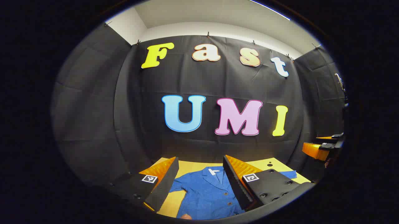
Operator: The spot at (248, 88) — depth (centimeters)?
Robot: 71 centimeters
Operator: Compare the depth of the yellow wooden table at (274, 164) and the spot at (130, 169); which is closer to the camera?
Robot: The yellow wooden table at (274, 164)
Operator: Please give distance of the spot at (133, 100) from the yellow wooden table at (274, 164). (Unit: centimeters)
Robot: 144 centimeters
